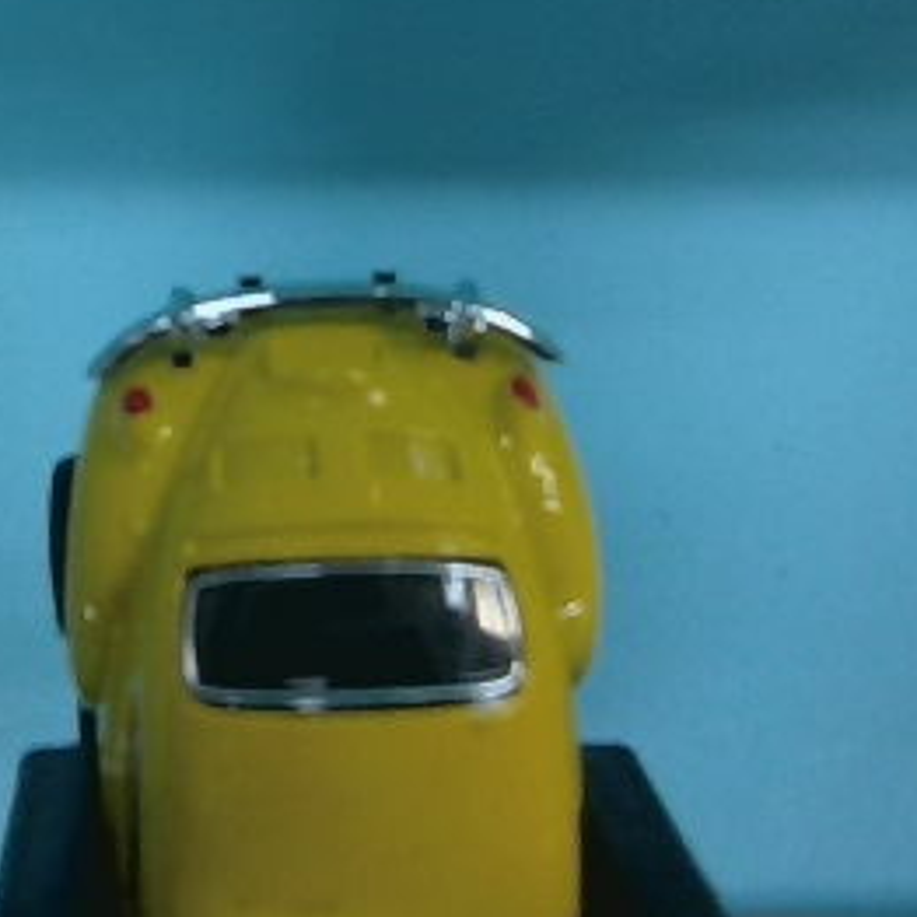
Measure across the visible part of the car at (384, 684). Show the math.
Actual span ≈ 4.2 cm
Edge pixels: (75, 684), (575, 684)
Span in the image = 575 - 75 = 500 px
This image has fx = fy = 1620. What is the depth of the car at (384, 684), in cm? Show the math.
Depth = focal length × actual span / span in the image = 1620 × 4.2 / 500 = 13.6 cm
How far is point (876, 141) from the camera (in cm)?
19.5
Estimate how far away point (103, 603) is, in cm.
13.4
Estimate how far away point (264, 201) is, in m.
0.194
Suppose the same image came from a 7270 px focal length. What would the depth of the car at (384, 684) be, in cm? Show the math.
Depth = focal length × actual span / span in the image = 7270 × 4.2 / 500 = 61.1 cm
